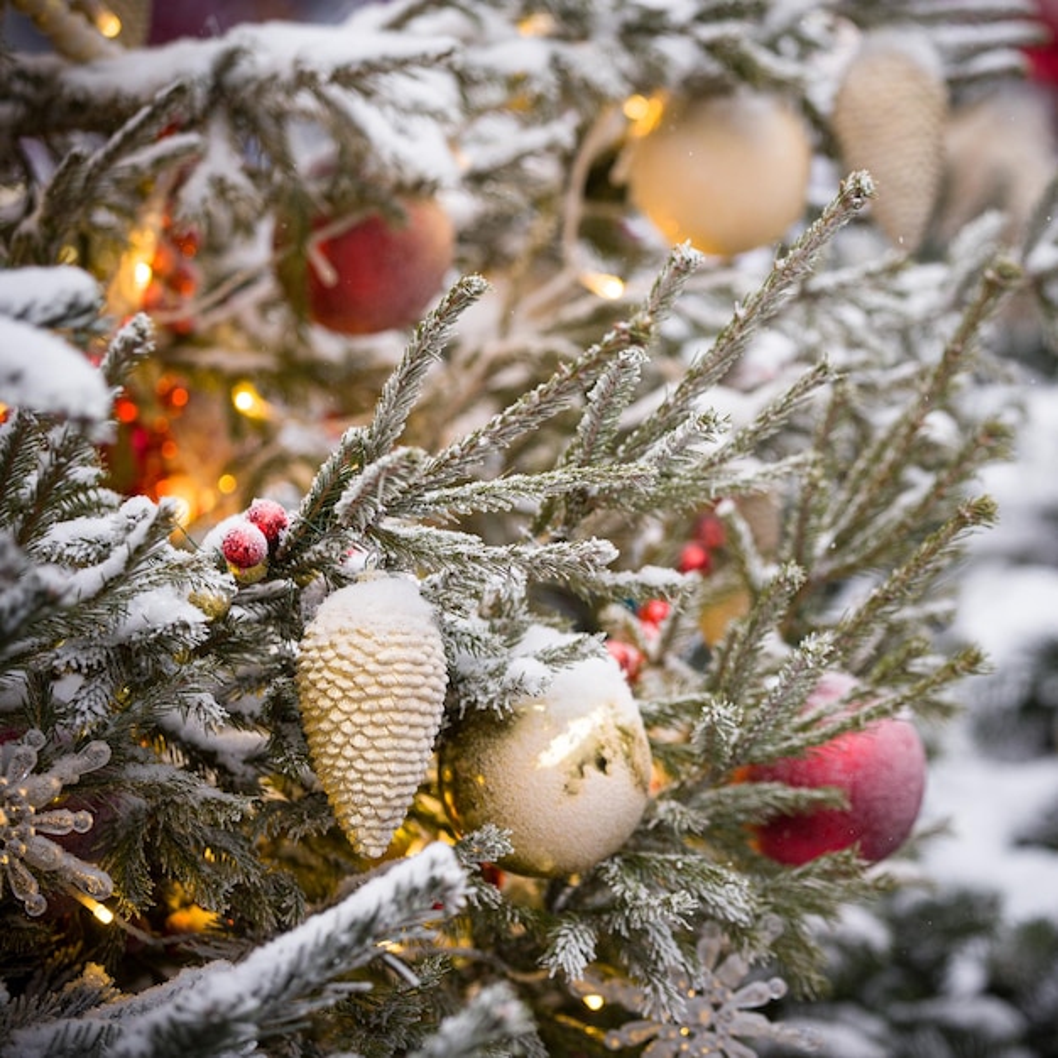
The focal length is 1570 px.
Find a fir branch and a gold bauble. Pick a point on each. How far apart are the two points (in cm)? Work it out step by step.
Fir branch: at (754, 315), depth: about 65.6 cm
Gold bauble: at (553, 771), depth: about 67.5 cm
Gap across the image: about 21.1 cm
Depth gap = 67.5 - 65.6 = 1.9 cm
Straight-line distance = sqrt(gap across the image^2 + depth gap^2) = sqrt(21.1^2 + 1.9^2) = 21.2 cm
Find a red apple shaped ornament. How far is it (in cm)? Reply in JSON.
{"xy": [864, 786], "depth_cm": 80.0}
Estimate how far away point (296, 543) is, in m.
0.656
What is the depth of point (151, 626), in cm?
62.1
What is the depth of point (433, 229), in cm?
110.1
